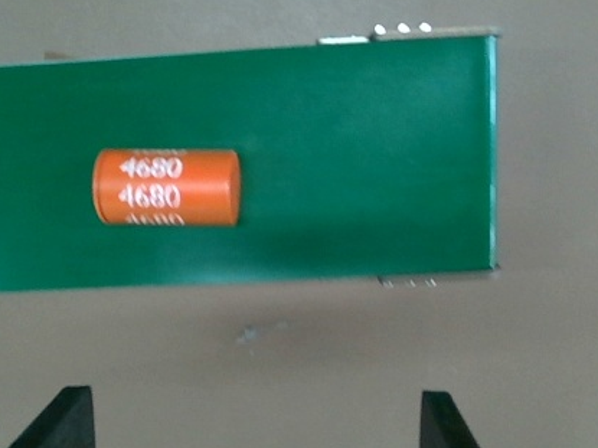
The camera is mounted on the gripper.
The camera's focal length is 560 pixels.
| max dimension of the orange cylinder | 3.5 inches. |
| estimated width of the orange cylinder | 1.8 inches. |
